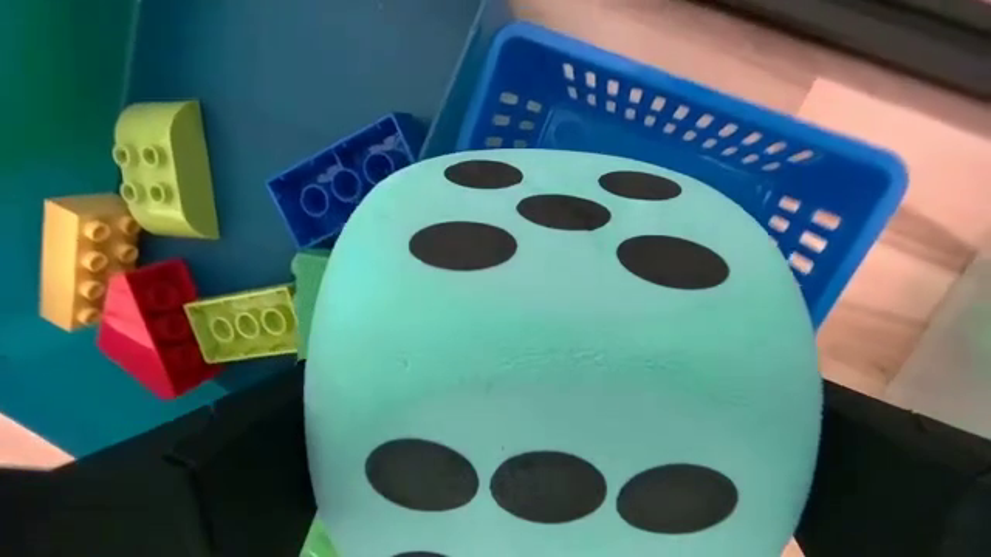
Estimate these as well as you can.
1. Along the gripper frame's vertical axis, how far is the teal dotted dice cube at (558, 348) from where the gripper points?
In end-effector coordinates, the vertical delta from the gripper's pointing axis to the teal dotted dice cube at (558, 348) is 2.3 cm up.
